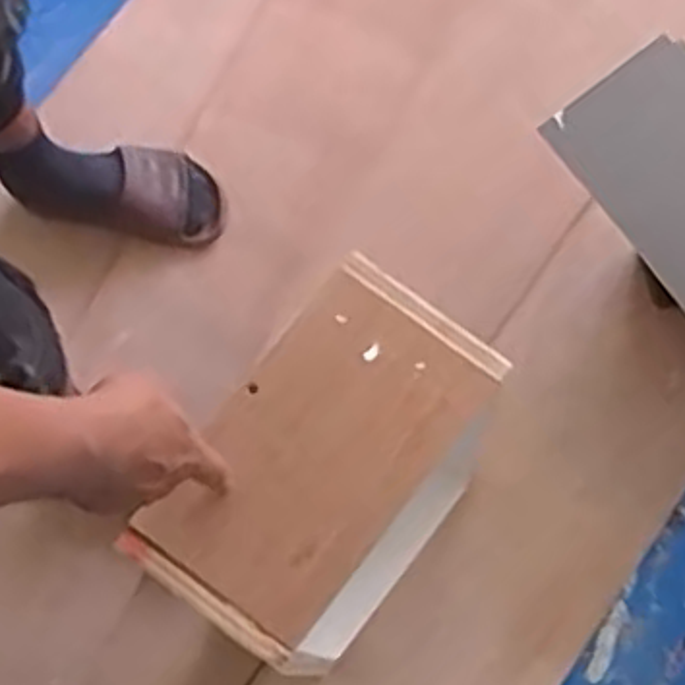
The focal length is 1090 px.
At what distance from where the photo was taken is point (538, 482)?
4.061 ft

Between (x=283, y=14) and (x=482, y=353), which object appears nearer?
(x=482, y=353)

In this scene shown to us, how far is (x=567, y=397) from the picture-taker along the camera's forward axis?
1.268 m

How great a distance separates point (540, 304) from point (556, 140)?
0.270 metres

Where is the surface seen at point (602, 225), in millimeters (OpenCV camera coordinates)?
(311, -139, 1304)

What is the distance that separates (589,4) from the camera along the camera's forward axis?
1.401 m

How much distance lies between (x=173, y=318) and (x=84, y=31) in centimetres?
41.1

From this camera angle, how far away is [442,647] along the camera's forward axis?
45.65 inches

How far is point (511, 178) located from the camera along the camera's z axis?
135.3 cm

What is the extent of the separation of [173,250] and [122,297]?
0.079m

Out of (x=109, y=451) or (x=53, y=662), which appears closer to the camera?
(x=109, y=451)

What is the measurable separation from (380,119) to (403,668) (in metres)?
0.657

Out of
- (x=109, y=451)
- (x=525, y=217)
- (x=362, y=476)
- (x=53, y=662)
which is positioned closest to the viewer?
(x=109, y=451)

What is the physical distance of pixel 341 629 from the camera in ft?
3.592

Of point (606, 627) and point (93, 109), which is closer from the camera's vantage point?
point (606, 627)

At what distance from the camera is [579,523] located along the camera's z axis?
1.212m

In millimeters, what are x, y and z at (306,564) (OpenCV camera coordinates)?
(-25, 153, 746)

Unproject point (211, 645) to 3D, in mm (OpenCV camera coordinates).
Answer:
(-140, 324, 1157)

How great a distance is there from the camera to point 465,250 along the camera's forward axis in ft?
4.358

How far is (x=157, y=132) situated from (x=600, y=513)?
68.7 centimetres

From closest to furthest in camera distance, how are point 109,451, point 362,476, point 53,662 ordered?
point 109,451
point 362,476
point 53,662

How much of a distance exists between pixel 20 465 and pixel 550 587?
32.10 inches

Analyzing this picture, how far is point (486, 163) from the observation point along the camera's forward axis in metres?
1.359
